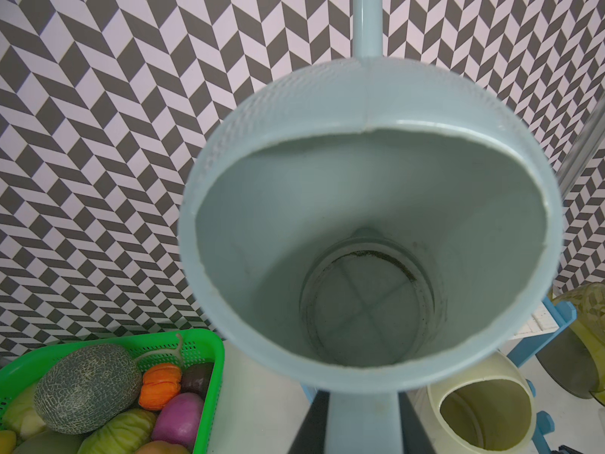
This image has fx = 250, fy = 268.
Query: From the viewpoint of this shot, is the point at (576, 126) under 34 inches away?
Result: yes
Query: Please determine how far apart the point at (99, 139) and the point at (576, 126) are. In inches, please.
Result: Approximately 32.7 inches.
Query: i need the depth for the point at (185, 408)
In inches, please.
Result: Around 16.2 inches.
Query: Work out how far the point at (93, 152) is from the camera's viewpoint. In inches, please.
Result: 14.2 inches or so.
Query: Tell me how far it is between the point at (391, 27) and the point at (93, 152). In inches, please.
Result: They're about 16.1 inches apart.
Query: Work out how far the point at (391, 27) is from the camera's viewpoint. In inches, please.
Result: Depth: 12.9 inches.
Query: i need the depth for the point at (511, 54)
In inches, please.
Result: Somewhere near 14.3 inches.
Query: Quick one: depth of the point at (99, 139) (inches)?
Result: Somewhere near 13.8 inches.
